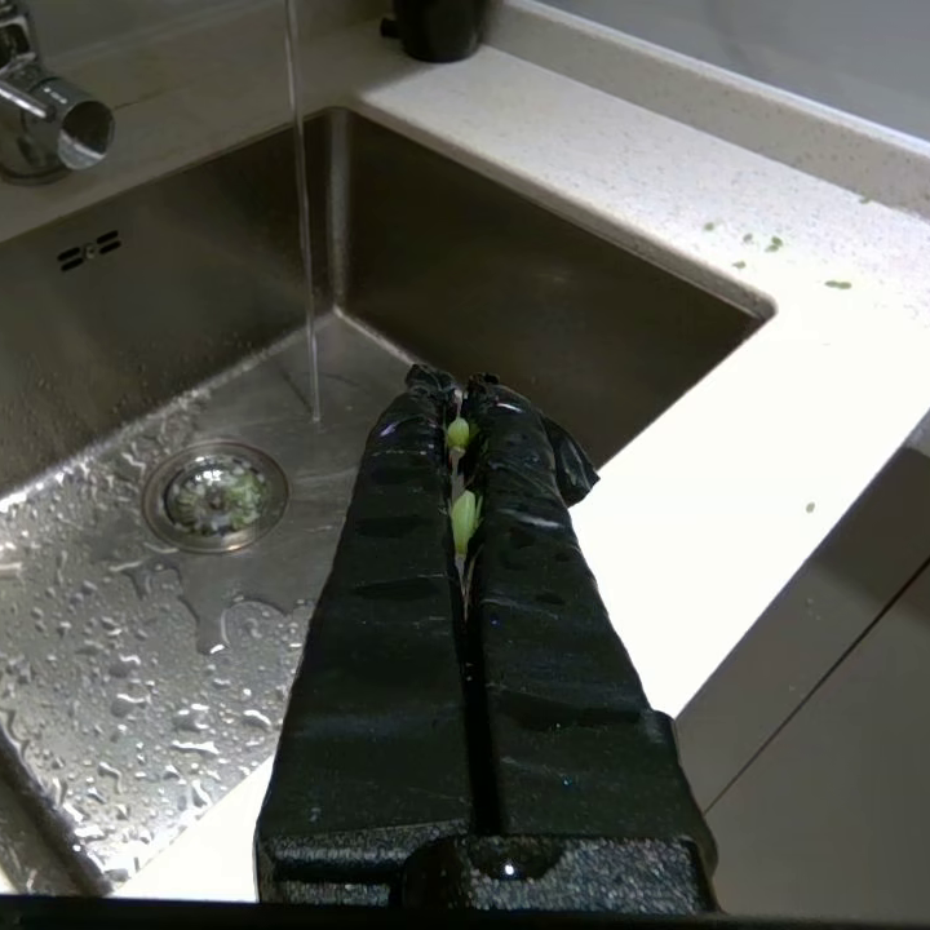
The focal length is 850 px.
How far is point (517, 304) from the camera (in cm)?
67.9
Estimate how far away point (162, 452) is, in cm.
72.1
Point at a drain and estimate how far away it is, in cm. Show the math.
Location: (213, 495)
Opposite edges: (144, 497), (287, 497)
Size in the image = 287 − 144 = 143 px
Actual size ≈ 11.7 cm
Depth = focal length × actual size ÷ size in the image = 850 × 11.7 ÷ 143 = 69.5 cm
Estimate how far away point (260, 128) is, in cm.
66.4
